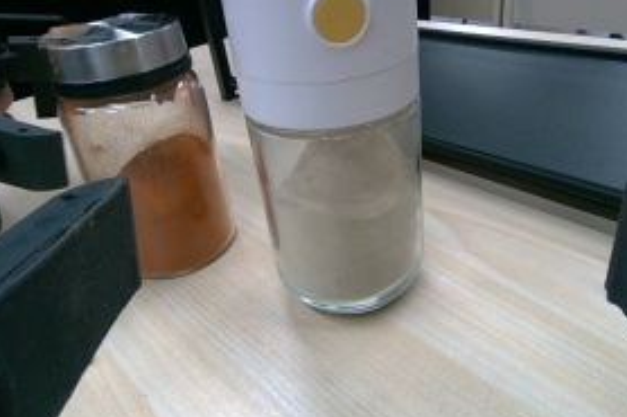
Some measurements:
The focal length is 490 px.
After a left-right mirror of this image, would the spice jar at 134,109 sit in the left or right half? right
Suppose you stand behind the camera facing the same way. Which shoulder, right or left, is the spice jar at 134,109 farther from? right
